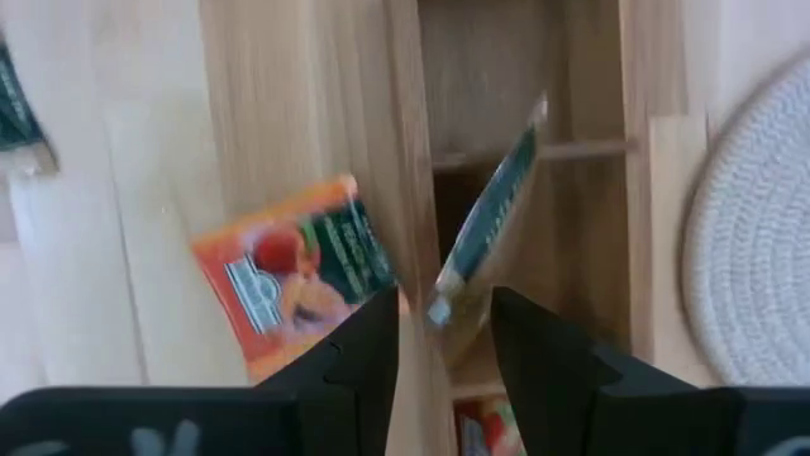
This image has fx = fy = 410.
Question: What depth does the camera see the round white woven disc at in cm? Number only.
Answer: 17.8

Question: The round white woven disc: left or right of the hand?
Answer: right

